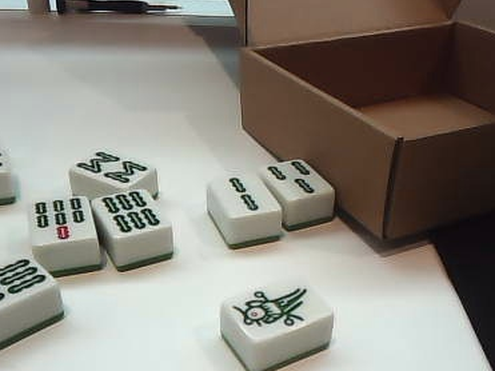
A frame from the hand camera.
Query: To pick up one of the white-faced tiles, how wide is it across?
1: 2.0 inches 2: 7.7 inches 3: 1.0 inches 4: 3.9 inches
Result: 1
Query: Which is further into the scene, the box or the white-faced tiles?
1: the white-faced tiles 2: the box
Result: 2
